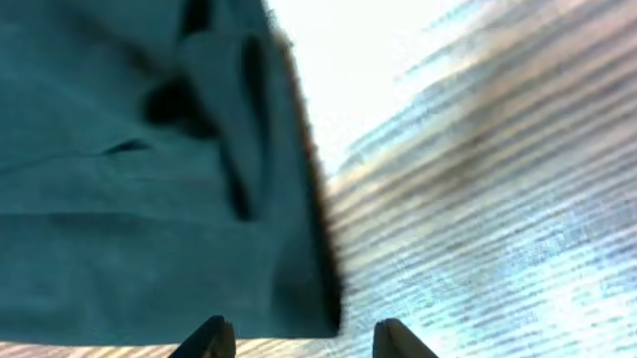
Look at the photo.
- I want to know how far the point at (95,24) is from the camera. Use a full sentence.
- The point at (95,24) appears at a camera distance of 14 cm.
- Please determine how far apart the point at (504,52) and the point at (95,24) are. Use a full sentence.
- Between the point at (504,52) and the point at (95,24), the distance is 12 cm.
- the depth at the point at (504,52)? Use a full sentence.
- Along the camera's viewing axis, the point at (504,52) is 11 cm out.
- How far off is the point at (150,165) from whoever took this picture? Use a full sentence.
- The point at (150,165) has a depth from the camera of 14 cm.
